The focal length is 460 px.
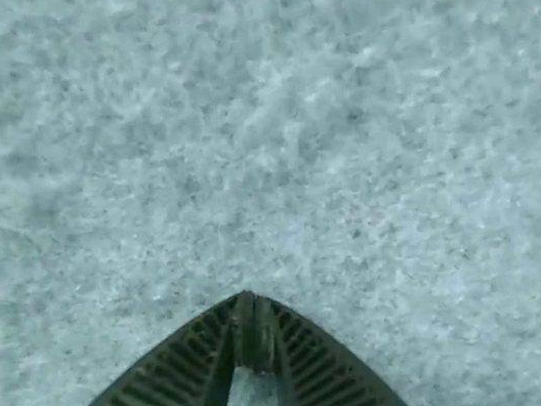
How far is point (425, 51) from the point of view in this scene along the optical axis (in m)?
0.098

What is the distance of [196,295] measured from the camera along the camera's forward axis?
114mm

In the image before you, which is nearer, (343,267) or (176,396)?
(176,396)

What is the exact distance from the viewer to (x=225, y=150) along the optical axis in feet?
0.347

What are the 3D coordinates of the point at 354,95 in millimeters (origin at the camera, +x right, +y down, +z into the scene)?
(18, -23, 101)

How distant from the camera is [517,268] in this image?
0.106m

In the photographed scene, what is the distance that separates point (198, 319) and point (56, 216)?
4.2cm

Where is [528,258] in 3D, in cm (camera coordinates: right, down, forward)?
(6.0, 1.3, 10.5)

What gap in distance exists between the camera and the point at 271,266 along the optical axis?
111 mm

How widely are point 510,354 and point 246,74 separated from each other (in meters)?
0.091

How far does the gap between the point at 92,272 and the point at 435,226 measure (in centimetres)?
8.3

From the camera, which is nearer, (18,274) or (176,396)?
(176,396)

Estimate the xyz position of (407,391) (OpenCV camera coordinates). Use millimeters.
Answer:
(35, 48, 114)

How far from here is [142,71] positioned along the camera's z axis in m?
0.103

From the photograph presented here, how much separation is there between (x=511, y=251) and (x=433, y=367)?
0.034 metres

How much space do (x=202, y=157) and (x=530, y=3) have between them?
0.249ft

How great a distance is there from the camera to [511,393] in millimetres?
111

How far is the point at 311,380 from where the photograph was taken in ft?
0.294

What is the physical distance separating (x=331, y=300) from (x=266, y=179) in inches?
1.32

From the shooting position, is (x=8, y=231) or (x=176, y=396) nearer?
(x=176, y=396)

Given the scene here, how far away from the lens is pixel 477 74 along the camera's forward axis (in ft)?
0.321
